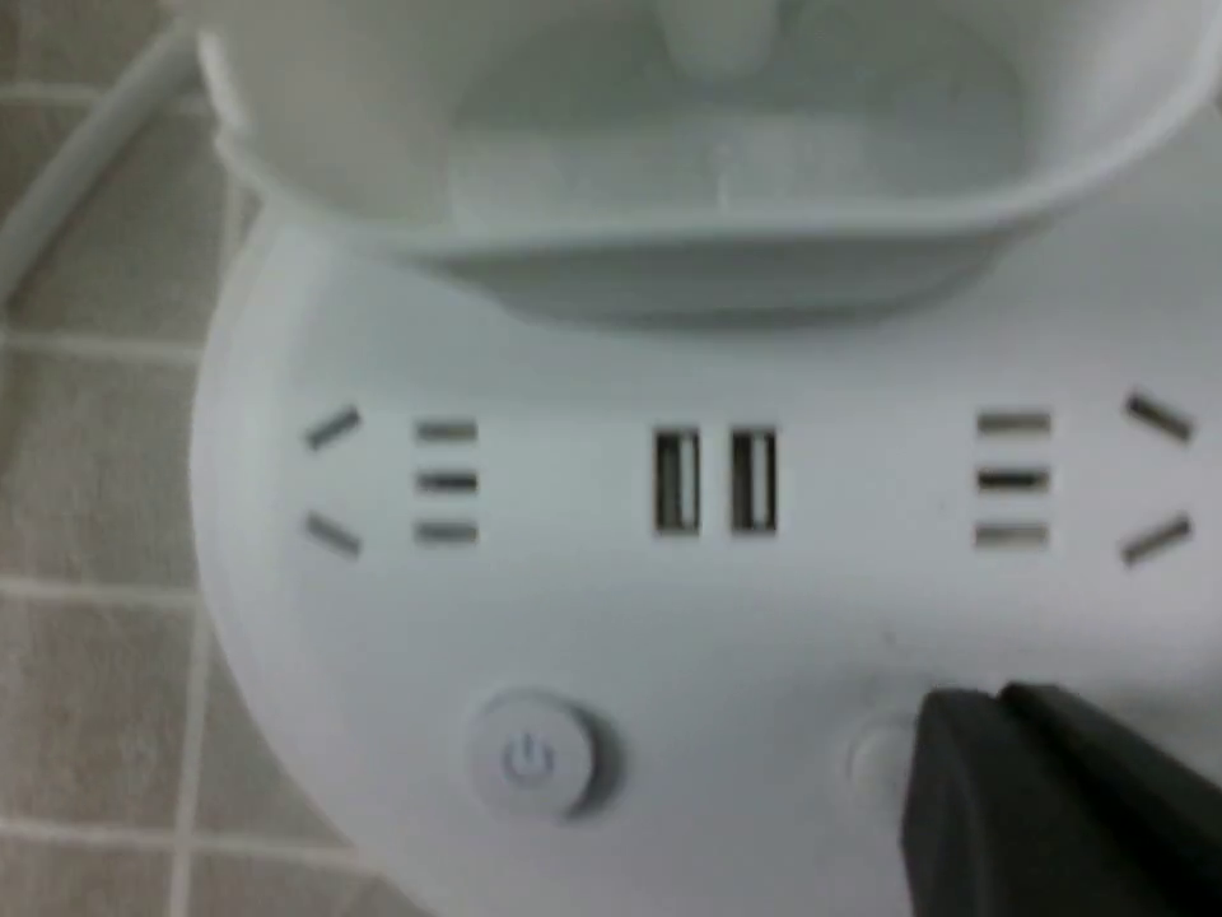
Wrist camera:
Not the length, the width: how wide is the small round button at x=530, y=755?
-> 16 mm
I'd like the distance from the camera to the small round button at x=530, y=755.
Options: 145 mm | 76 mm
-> 145 mm
